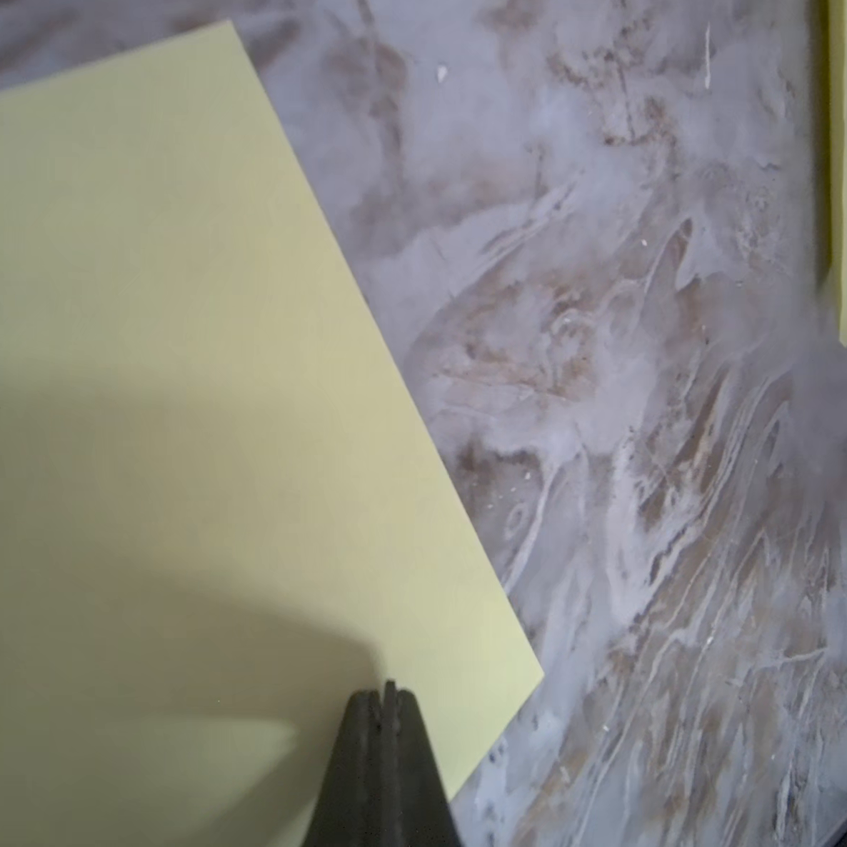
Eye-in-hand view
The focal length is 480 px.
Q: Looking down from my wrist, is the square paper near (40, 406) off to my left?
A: yep
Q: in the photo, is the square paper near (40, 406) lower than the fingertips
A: nope
